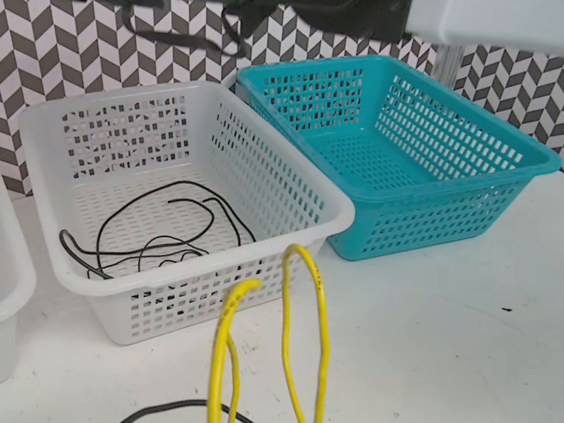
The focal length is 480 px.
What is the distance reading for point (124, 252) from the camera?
1.678 feet

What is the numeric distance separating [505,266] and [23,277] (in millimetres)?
513

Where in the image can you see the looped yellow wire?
(216, 412)

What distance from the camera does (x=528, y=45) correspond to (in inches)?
9.18

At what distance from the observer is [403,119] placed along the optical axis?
76.7 centimetres

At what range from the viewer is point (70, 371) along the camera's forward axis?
0.389 meters

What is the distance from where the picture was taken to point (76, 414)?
360 mm

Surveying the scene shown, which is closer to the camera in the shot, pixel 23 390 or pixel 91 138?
pixel 23 390

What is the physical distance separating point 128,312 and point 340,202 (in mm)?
209

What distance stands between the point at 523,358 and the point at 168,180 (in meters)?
0.435

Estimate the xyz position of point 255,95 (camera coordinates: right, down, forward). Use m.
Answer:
(-0.037, -0.136, 0.626)

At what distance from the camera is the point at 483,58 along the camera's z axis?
0.917 m

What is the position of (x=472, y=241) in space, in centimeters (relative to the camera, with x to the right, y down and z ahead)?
(22.2, 3.7, 63.0)

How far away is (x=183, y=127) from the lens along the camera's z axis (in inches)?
26.49

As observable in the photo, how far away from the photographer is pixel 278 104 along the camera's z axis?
750 mm

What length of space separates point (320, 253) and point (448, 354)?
0.545 ft

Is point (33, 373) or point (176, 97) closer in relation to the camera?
point (33, 373)

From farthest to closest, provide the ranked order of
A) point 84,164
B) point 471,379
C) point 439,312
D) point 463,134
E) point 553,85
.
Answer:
point 553,85, point 463,134, point 84,164, point 439,312, point 471,379
